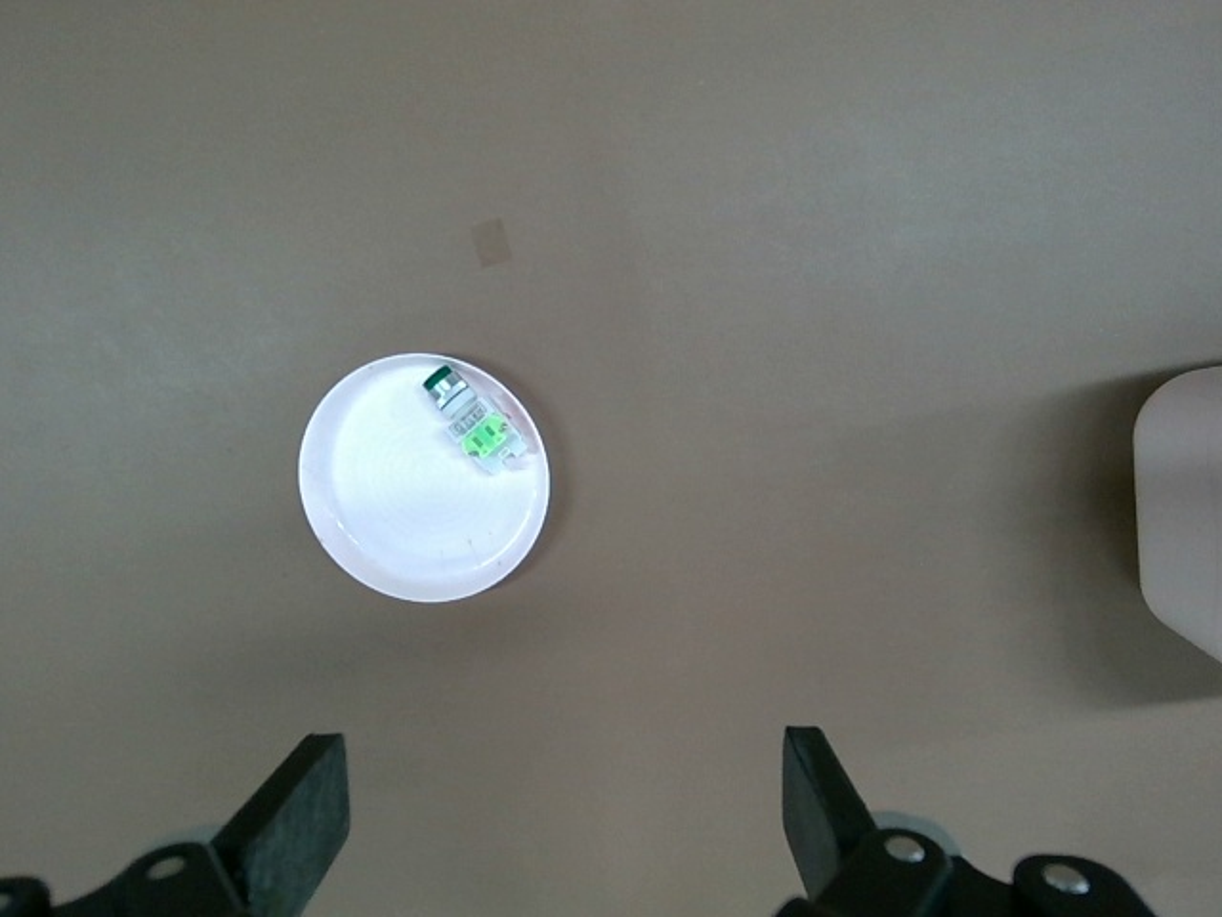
**The plate @ <413, 520> — how wide is it in reality in cm?**
18.5 centimeters

**Find the depth of the plate @ <413, 520>. Answer in cm.**
56.0 centimeters

